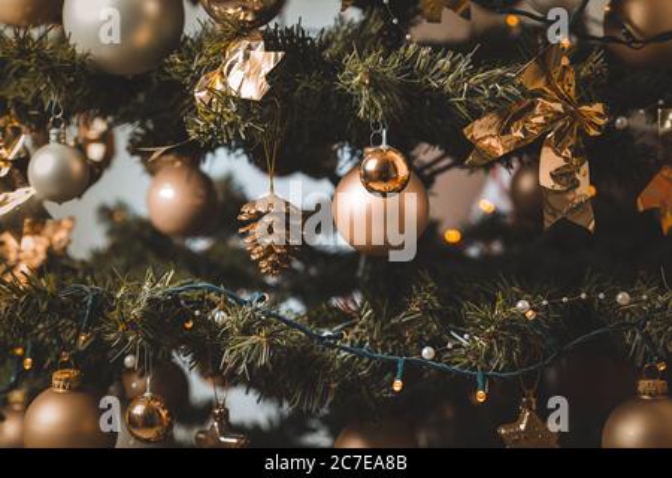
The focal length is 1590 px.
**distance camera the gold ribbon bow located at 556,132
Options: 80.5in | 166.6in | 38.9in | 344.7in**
38.9in

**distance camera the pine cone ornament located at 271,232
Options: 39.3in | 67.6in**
39.3in

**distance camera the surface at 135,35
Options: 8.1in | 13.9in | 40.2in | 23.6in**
40.2in

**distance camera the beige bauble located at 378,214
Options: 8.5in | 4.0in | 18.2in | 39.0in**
39.0in

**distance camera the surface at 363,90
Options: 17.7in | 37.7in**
37.7in

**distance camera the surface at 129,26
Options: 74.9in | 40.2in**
40.2in

